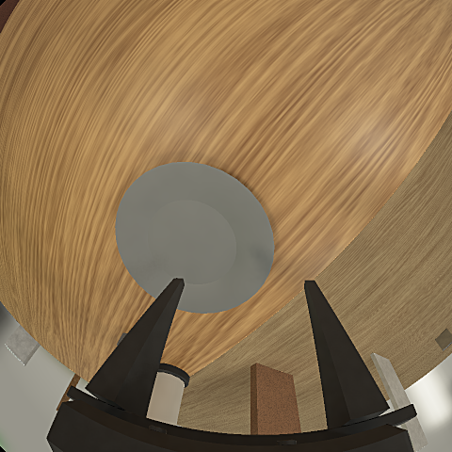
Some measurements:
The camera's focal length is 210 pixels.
pixel (323, 94) up/down offset (gripper frame): up: 13.4 centimeters
the plate at (195, 235) left/right of gripper: left
TCP approach distance the plate at (195, 235): 11.5 centimeters
